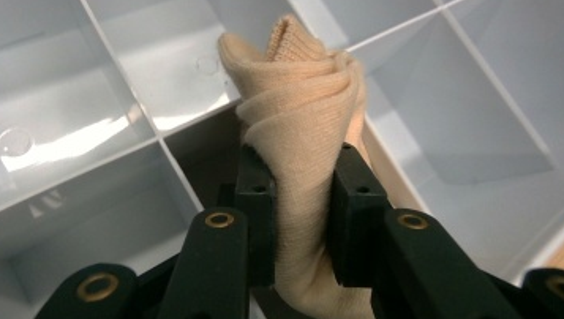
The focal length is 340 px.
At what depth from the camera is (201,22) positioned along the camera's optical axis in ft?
0.540

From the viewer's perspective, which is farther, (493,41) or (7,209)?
(493,41)

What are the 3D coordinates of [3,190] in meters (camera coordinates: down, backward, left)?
(0.012, -0.121, 0.103)

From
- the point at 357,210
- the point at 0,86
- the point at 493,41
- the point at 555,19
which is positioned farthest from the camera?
the point at 493,41

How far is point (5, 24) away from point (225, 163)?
0.101 m

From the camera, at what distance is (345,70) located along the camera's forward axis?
9.1cm

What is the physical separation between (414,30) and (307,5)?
66 mm

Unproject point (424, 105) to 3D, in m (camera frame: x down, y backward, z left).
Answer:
(-0.027, -0.171, -0.069)

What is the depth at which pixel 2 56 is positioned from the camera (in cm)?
13.2

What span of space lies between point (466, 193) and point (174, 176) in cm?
13.3

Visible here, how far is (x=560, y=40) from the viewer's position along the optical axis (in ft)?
0.536

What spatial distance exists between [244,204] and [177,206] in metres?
0.066

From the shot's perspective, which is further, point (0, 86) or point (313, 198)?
point (0, 86)

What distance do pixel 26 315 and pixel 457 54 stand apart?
188mm

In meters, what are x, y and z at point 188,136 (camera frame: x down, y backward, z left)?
(-0.007, -0.104, 0.029)

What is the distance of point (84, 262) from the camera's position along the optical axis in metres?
0.125

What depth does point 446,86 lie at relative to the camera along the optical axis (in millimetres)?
155

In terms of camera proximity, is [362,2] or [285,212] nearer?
[285,212]

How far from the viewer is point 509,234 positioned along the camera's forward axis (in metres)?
0.115

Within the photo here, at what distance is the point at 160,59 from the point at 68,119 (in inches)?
1.85

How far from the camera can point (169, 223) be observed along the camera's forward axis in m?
0.137

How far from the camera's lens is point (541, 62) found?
17.2 centimetres

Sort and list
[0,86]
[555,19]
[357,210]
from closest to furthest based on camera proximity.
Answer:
[357,210] < [0,86] < [555,19]
